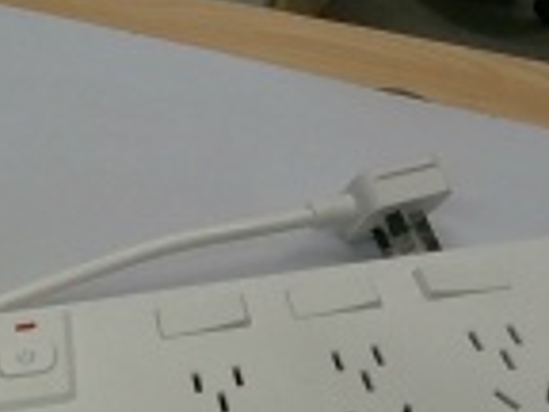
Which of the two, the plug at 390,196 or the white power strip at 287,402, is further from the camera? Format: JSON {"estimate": "plug"}
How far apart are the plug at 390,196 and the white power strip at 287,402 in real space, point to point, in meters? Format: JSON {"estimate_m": 0.098}
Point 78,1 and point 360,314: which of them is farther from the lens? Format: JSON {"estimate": "point 78,1"}
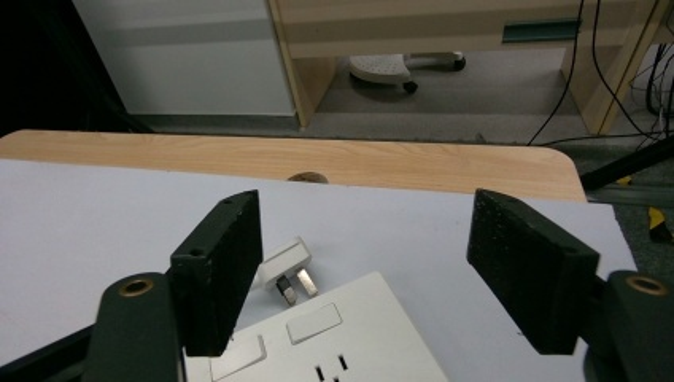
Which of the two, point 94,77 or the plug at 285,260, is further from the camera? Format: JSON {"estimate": "point 94,77"}
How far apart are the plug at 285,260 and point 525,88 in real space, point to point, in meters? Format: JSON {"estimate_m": 1.766}
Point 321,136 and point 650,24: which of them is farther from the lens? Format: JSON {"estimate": "point 321,136"}
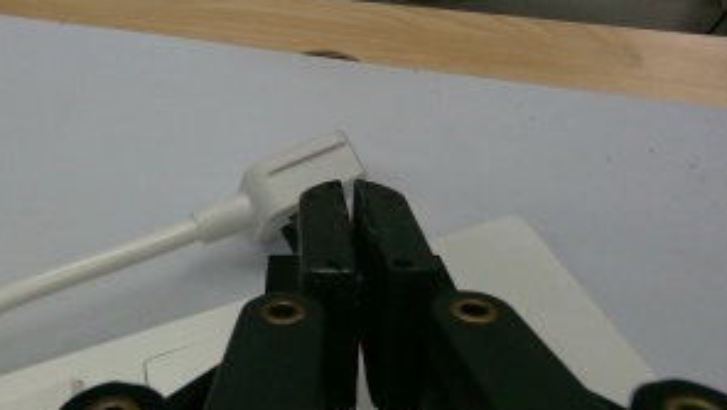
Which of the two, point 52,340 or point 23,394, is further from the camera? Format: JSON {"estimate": "point 52,340"}
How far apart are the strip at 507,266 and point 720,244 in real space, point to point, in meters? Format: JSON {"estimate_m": 0.085}
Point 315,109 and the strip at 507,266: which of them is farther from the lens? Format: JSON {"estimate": "point 315,109"}
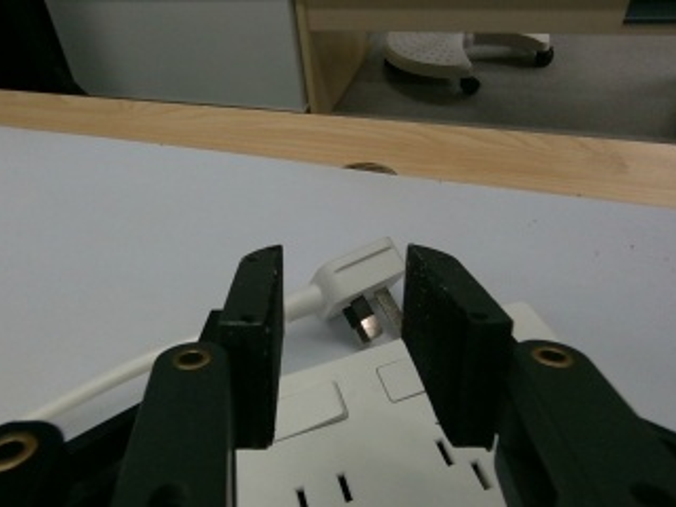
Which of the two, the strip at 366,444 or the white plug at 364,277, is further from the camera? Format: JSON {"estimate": "white plug"}
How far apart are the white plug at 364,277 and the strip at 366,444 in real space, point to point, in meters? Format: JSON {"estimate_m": 0.064}
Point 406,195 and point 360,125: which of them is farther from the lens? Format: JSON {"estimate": "point 360,125"}
